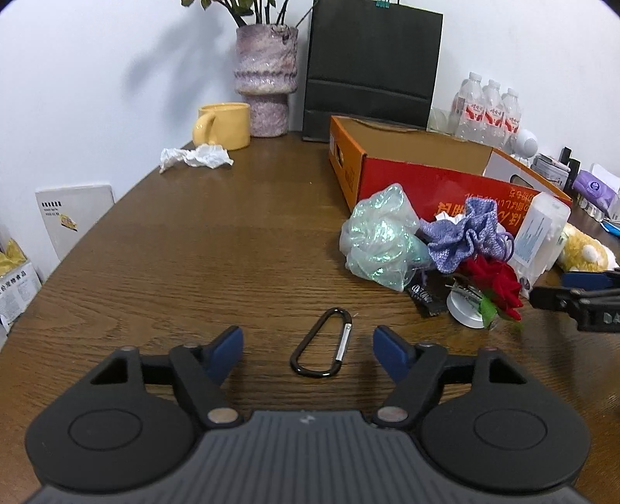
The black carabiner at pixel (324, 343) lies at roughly 17.4 cm from the camera.
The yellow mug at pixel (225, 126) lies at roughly 44.5 cm from the camera.
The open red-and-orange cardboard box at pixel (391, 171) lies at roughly 25.4 cm from the camera.
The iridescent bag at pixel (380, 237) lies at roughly 20.0 cm from the camera.
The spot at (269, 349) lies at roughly 16.9 cm from the camera.
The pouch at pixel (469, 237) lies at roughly 16.0 cm from the camera.
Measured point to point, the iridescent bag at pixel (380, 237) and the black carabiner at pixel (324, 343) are 8.3 cm apart.
